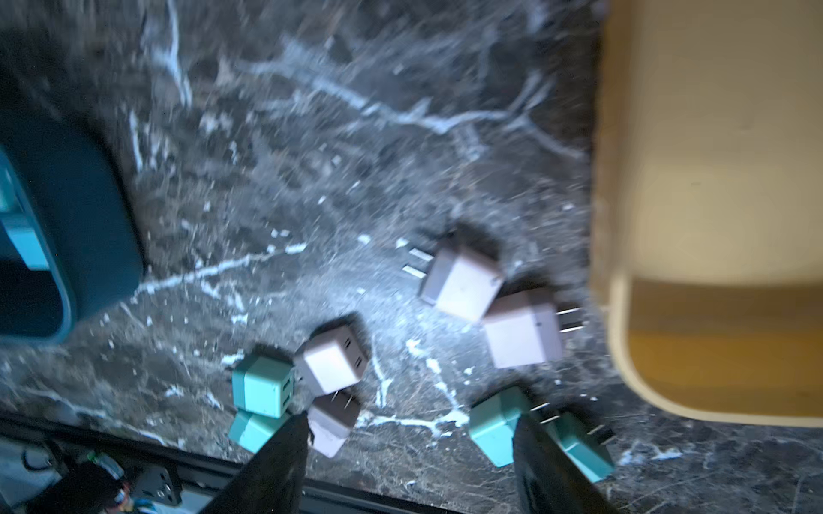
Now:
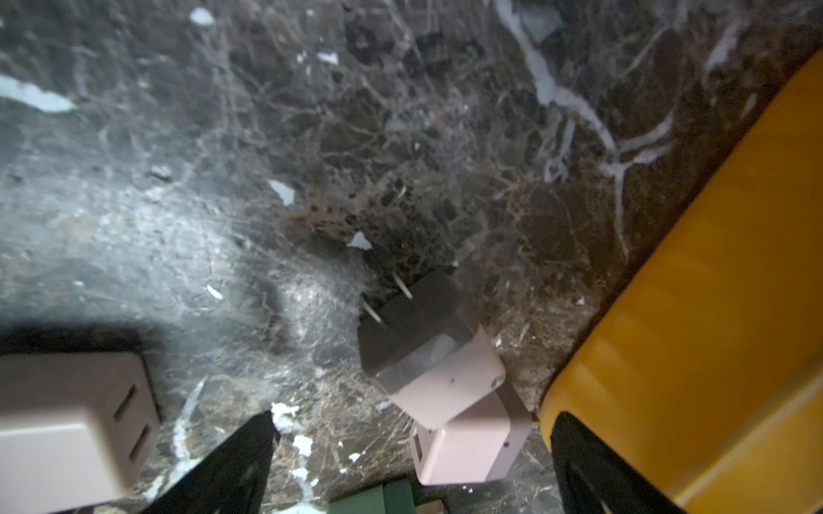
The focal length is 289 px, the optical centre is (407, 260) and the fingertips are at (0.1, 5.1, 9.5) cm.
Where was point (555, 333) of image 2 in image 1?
[565, 238]
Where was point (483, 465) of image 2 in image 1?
[532, 345]
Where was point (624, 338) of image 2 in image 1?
[599, 215]
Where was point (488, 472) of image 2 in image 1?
[541, 350]
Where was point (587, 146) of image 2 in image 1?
[487, 127]
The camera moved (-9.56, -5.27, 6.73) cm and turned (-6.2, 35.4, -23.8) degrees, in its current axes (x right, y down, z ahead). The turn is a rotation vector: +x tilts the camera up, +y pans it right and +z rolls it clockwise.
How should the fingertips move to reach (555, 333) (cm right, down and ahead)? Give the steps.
Same point in image 1: (565, 238)
Lens distortion: small
Corrected for the turn = (565, 238) rotated by (6.2, -35.4, 23.8) degrees = (380, 234)
Disparity in x = 380 - 555 = -175 px
Pixels from centre = 380 - 407 = -27 px
Depth = (focal length × move right - pixels from centre × move ahead) / disparity = (289 × (-9.56) - (-27) × 6.73) / (-175) = (-2762.84 - (-181.71)) / (-175) = -2581.13 / (-175) = 14.7 cm
Right of the camera ≈ 7.6 cm
Down from the camera ≈ 3.4 cm
From the fingertips = (right, down, depth) - fingertips = (7.6, 3.4, 14.7) - (0.1, 5.1, 9.5) = (7.5, -1.7, 5.2) cm
Between the fingers? no
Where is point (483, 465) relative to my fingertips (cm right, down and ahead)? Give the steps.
Same point in image 1: (532, 345)
Lens distortion: small
Corrected for the turn = (532, 345) rotated by (6.2, -35.4, 23.8) degrees = (314, 314)
Disparity in x = 314 - 483 = -169 px
Pixels from centre = 314 - 407 = -93 px
Depth = (focal length × move right - pixels from centre × move ahead) / disparity = (289 × (-9.56) - (-93) × 6.73) / (-169) = (-2762.84 - (-625.89)) / (-169) = -2136.95 / (-169) = 12.6 cm
Right of the camera ≈ 3.3 cm
Down from the camera ≈ 8.3 cm
From the fingertips = (right, down, depth) - fingertips = (3.3, 8.3, 12.6) - (0.1, 5.1, 9.5) = (3.2, 3.2, 3.1) cm
Between the fingers? no
